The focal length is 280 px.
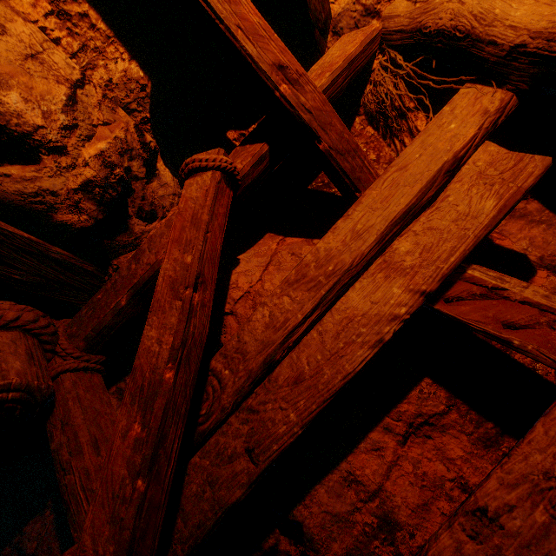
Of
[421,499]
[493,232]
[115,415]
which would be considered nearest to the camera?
[421,499]

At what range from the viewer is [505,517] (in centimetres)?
77

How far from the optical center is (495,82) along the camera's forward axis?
4.17 ft

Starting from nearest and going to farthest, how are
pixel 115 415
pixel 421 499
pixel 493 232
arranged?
1. pixel 421 499
2. pixel 115 415
3. pixel 493 232

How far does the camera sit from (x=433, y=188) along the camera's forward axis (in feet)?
4.04

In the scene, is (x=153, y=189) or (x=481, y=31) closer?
(x=481, y=31)

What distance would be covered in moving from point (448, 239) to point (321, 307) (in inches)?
22.6

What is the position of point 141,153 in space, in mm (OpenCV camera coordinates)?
(-771, -702, 1566)

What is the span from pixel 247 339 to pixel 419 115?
63.5 inches

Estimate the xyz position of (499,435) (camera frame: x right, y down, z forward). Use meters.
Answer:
(0.93, 0.66, 1.17)

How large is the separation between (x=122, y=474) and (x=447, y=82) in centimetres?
228

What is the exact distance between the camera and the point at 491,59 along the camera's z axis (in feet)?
3.98

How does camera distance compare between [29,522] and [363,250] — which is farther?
[29,522]

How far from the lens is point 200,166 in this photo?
1.26m

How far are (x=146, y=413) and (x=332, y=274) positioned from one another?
878mm

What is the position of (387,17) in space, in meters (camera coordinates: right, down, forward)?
(0.57, -1.35, 1.44)

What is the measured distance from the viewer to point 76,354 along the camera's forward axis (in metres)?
1.41

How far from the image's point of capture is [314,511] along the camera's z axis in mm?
1242

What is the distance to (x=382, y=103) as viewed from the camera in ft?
5.51

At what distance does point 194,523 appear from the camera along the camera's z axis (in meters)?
1.06

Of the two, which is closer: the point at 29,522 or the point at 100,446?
the point at 100,446

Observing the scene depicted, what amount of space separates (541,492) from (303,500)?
0.89 m

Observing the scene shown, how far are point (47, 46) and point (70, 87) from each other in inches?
6.1
